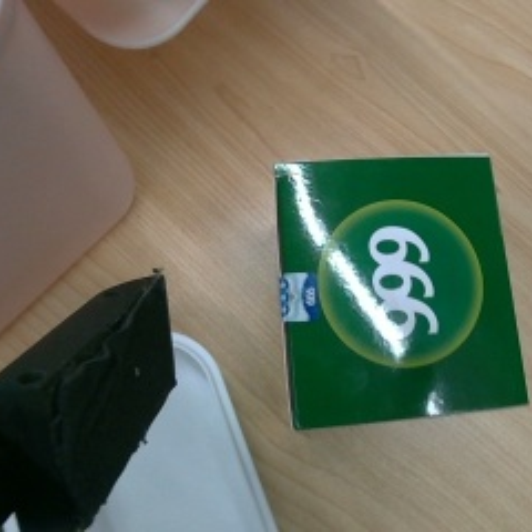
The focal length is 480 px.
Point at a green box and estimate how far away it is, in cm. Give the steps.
Pixel: (400, 315)
Opposite edges: (384, 159), (410, 417)
Apparent span = √((410 - 384)² + (417 - 159)²) = 259 px
Real span ≈ 8.3 cm
Depth = focal length × real span / apparent span = 480 × 8.3 / 259 = 15.4 cm
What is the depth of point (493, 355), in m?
0.15
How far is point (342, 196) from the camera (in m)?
0.16
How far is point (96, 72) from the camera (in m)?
0.24
